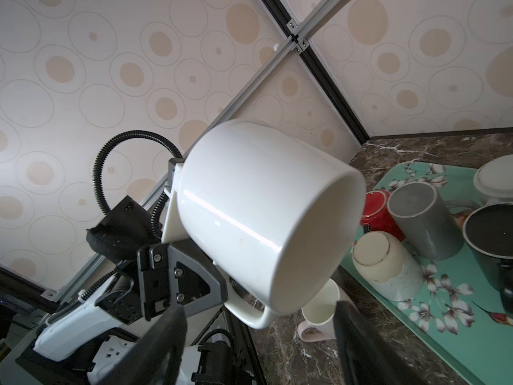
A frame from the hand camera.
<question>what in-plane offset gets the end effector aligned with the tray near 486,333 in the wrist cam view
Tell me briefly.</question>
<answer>Approximately 30.4 centimeters to the right and 20.2 centimeters down.</answer>
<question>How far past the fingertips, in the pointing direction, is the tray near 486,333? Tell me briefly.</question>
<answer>Around 11.2 centimeters to go.</answer>
